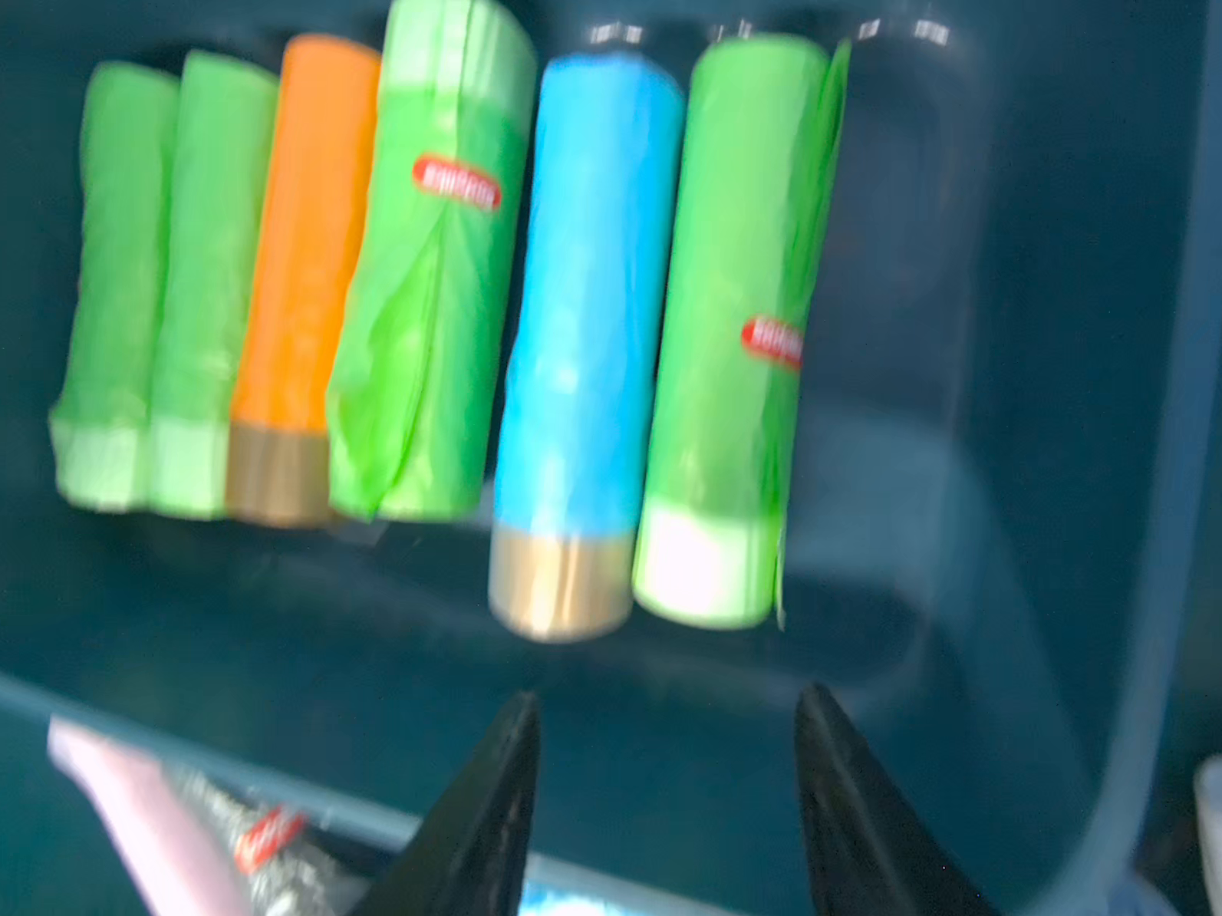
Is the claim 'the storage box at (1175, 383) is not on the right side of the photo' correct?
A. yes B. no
B.

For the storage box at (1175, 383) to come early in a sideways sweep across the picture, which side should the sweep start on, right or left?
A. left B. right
B.

